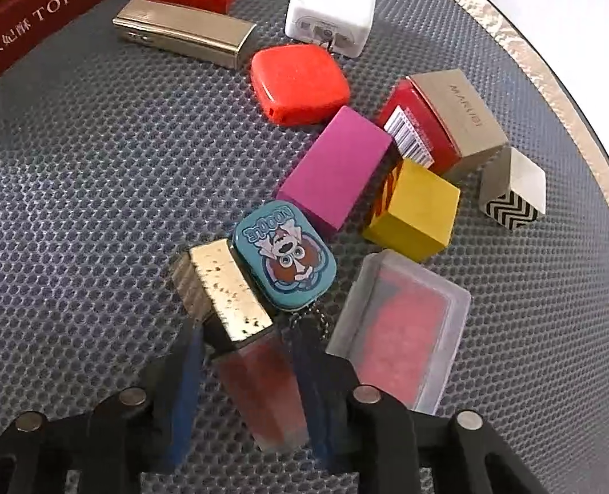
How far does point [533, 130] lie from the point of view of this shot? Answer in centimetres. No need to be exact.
about 21 cm
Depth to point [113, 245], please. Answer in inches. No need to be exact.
about 5 in
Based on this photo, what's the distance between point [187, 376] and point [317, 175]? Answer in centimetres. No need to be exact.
about 10 cm
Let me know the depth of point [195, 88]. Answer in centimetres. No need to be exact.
about 17 cm
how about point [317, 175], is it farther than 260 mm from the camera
no
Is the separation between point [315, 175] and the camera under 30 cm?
yes
